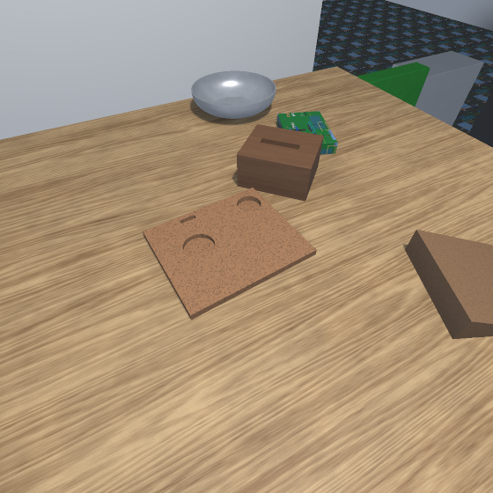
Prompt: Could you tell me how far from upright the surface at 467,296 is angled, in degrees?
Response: 72 deg

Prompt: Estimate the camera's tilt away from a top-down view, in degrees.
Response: 42 deg

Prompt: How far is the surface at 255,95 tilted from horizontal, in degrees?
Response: 30 deg

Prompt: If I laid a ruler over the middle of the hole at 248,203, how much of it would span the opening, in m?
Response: 0.032 m

